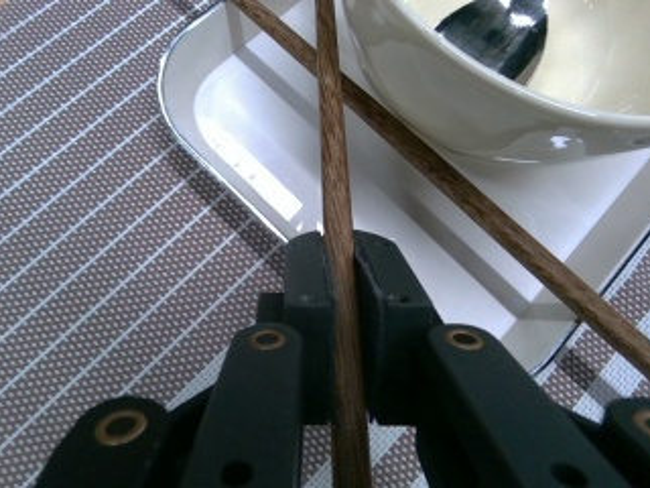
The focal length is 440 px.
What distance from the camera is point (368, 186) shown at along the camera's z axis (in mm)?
154

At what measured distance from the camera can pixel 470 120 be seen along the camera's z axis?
0.109m

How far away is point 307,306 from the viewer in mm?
77

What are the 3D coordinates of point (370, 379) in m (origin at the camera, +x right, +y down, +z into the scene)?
(0.008, 0.025, 0.082)

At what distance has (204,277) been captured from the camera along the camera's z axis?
141mm

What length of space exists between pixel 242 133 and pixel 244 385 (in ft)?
0.365

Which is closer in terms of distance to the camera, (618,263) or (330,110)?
(330,110)

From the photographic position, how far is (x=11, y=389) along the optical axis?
0.127 m

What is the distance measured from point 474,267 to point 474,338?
0.081m

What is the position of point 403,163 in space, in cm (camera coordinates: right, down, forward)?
(2.7, -2.8, 15.7)

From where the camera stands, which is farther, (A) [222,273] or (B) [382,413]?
(A) [222,273]

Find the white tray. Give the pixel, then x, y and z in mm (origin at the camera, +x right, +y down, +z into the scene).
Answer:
(244, 133), at (-28, -39, 154)

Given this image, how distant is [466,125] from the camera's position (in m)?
0.112

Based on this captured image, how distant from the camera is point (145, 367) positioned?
0.133m

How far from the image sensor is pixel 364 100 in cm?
12.1

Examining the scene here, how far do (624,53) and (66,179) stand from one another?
189 millimetres

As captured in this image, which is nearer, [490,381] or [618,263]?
[490,381]

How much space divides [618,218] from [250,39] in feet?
0.468
